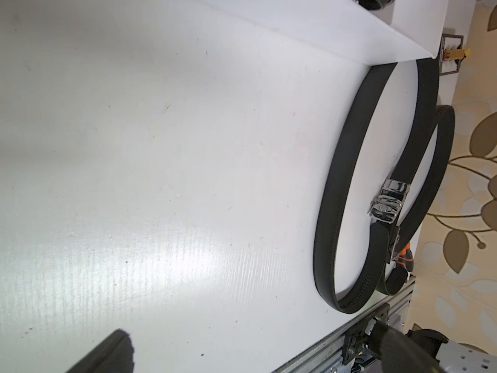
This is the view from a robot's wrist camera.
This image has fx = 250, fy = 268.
Operator: Does the silver buckle at column 388, row 202 appear somewhere other than right of the photo's centre?
Robot: no
Operator: To centre the silver buckle at column 388, row 202 in the photo, should the silver buckle at column 388, row 202 be slid right or left, as seen from the camera?
Robot: left
